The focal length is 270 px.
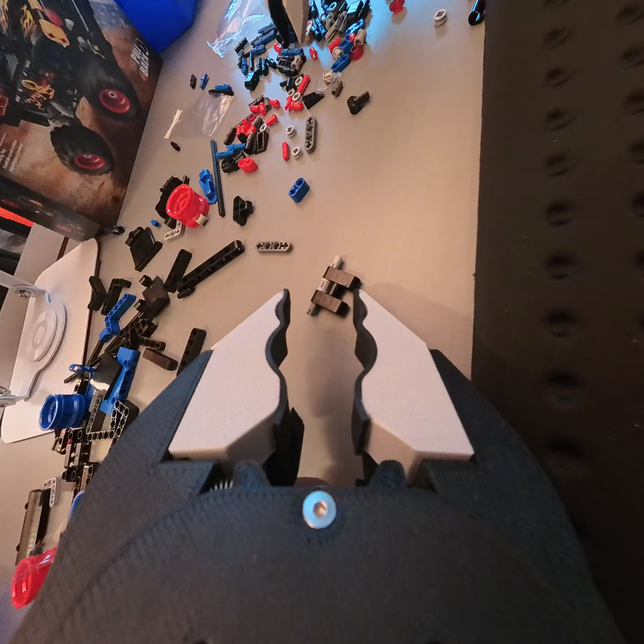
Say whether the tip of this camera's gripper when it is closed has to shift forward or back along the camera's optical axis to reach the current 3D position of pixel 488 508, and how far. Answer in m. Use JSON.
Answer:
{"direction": "back", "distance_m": 0.099}

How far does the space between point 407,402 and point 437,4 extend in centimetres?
26.1

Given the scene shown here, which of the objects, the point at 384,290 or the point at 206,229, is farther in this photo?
the point at 206,229

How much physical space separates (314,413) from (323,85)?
24.5cm

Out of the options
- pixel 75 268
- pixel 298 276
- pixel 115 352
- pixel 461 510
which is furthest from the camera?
pixel 75 268

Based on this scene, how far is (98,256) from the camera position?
1.065ft

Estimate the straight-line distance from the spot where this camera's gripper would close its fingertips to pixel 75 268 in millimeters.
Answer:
360

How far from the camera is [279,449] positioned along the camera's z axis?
147mm

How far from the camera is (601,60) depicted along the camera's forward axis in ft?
0.357

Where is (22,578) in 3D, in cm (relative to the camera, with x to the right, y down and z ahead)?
(-23.2, 19.9, 20.9)

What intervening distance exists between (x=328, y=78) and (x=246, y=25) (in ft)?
0.590

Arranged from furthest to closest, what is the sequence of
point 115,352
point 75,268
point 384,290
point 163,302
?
point 75,268 > point 115,352 > point 163,302 > point 384,290

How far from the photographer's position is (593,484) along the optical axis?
0.083 m

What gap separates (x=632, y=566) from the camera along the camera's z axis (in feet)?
0.249

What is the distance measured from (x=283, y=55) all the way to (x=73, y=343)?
1.164 ft

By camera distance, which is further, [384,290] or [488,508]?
[384,290]

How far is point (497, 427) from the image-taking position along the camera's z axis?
6.8 cm

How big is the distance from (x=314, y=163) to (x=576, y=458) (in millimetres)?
212

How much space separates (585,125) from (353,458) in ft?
0.570

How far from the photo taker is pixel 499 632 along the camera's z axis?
37mm

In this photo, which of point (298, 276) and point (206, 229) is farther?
point (206, 229)

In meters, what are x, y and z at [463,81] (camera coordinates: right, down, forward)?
(0.083, -0.141, 0.158)

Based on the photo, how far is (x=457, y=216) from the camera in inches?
5.57

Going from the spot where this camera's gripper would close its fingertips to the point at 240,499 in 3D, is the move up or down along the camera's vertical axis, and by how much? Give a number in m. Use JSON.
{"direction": "down", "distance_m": 0.049}

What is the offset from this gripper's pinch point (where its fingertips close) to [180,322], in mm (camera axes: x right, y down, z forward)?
(-118, 16, 74)

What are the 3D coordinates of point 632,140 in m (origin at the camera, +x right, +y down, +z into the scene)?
(0.113, -0.066, 0.098)

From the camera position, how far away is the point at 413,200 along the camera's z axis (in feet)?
0.509
